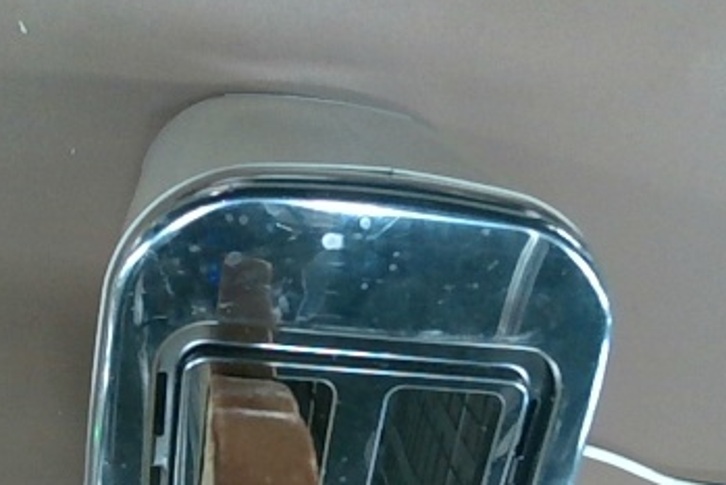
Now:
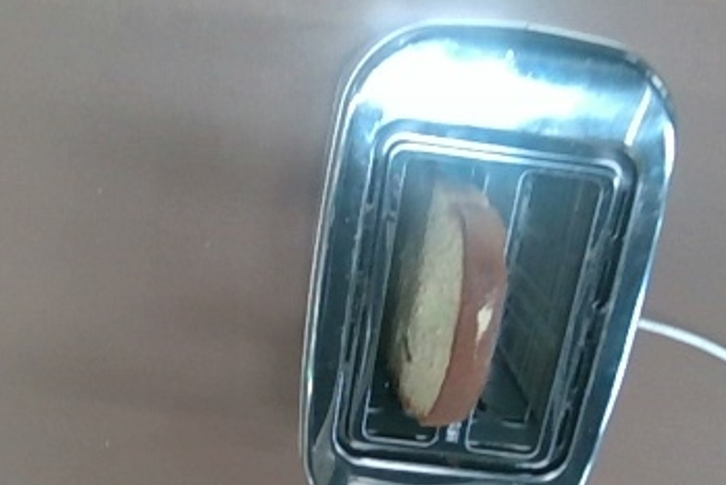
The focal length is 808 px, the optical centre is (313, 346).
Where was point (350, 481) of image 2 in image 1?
out of view
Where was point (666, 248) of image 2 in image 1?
hidden
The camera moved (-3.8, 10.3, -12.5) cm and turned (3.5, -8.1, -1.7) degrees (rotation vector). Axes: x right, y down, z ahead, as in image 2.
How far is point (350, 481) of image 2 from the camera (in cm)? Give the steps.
In image 1: out of view, so can't triangulate
Estimated depth: about 40.9 cm
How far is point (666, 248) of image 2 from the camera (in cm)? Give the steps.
In image 1: hidden, so can't triangulate
Estimated depth: about 54.9 cm
